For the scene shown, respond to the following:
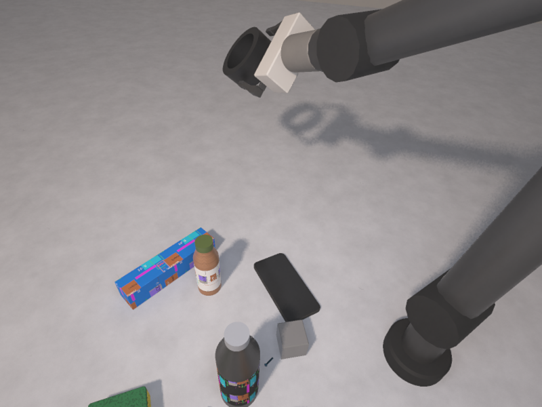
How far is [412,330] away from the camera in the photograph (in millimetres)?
496

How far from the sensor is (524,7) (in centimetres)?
26.0

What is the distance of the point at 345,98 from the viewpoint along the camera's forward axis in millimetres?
1276

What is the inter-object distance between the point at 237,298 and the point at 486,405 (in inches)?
16.57

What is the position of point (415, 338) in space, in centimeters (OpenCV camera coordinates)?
(21.2, 19.8, 49.2)

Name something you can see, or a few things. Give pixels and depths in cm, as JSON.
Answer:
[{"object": "box", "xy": [159, 270], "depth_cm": 60.6}, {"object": "phone", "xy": [286, 287], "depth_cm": 63.2}, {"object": "bottle", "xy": [206, 266], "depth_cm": 56.3}]

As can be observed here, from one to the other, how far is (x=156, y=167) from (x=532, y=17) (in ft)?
2.697

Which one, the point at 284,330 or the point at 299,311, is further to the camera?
the point at 299,311

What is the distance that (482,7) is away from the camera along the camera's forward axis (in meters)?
0.280

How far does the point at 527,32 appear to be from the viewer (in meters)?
2.105

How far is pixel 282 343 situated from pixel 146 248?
35.1 cm

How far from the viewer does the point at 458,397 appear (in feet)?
1.675

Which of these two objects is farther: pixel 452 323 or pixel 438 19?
pixel 452 323

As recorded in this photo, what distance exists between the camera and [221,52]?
1.590m

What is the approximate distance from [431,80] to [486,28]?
132.1 centimetres

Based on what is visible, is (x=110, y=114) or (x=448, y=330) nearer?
(x=448, y=330)

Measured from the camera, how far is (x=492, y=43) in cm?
189.7

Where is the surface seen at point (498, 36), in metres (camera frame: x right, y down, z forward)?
(1.361, -0.993, 2.006)
